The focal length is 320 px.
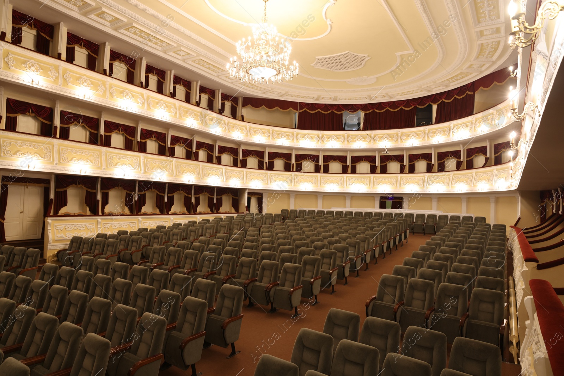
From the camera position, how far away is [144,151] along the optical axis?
1139 cm

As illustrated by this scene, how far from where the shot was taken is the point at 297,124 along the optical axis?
17.5 m

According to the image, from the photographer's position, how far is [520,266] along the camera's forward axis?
3789mm

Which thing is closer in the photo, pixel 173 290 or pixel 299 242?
pixel 173 290

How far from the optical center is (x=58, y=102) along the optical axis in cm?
945

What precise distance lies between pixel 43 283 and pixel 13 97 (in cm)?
724

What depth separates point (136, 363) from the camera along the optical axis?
8.84 feet

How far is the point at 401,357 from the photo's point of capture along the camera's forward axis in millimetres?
2180

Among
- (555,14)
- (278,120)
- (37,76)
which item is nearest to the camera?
(555,14)

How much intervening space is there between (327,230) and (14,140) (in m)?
8.05

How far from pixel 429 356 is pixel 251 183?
1276 centimetres

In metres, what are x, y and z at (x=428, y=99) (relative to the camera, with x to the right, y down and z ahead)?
(7.03, -4.23, 15.34)

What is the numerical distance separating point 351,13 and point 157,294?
28.7 ft

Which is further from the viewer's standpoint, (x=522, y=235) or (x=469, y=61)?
(x=469, y=61)

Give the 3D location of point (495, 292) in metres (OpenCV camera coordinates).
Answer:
(2.27, 1.11, 3.38)

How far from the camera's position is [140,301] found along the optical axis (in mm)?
3766

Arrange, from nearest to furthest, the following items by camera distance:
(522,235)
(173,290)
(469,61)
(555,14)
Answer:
1. (555,14)
2. (173,290)
3. (522,235)
4. (469,61)

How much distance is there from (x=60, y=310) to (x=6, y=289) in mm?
1283

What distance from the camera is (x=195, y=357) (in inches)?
120

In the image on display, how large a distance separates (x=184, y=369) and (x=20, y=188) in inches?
351

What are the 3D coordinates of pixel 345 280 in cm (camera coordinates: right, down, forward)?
(118, 173, 597)

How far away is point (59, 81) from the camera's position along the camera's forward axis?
342 inches

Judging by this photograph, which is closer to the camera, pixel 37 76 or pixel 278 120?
pixel 37 76
